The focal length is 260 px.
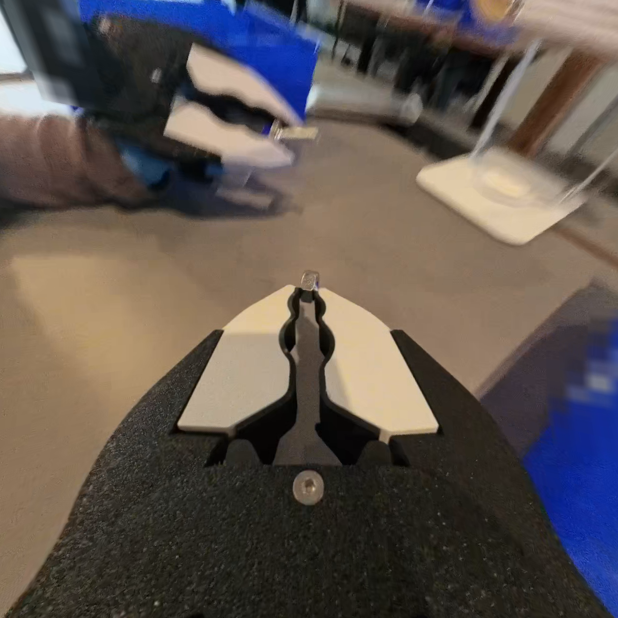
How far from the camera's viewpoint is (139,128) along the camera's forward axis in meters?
0.18

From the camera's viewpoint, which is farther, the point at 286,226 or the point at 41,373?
the point at 286,226

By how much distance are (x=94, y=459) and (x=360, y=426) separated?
0.16 meters

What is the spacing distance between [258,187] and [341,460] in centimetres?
29.4

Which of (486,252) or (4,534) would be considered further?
(486,252)

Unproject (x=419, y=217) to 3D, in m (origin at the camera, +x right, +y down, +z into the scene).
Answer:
(0.135, -0.111, 0.315)

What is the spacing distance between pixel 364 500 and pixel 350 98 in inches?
23.54

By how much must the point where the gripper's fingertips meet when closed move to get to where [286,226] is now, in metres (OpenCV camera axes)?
(-0.023, -0.077, 0.133)

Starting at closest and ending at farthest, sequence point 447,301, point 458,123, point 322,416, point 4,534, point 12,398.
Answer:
point 322,416
point 4,534
point 12,398
point 447,301
point 458,123

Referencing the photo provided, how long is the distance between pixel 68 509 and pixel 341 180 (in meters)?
0.38

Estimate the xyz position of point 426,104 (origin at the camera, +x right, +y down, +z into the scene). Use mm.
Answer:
(824, -1428, 1811)

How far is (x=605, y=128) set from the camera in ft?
7.95

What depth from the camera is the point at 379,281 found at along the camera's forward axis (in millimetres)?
247

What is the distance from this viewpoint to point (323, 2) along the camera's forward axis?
13.072ft

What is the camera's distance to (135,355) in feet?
0.58

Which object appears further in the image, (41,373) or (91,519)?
(41,373)

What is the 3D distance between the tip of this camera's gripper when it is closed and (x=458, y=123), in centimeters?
361.5

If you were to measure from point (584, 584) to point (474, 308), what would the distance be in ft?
0.77

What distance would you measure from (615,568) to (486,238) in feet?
0.99

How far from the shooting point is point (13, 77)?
0.39 meters

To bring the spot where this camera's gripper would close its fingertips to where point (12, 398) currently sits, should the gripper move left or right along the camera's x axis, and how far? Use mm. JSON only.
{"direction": "left", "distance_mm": 175}

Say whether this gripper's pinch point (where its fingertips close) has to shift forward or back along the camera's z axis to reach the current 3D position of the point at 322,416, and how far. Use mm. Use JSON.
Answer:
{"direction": "back", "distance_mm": 67}

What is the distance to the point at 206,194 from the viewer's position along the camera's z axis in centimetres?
29.0

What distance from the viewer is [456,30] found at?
1226mm

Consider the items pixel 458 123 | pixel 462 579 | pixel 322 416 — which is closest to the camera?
pixel 462 579

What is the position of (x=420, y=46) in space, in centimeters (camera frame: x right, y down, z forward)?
(60.1, -141.7, 139.8)

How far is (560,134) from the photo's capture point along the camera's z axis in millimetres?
2600
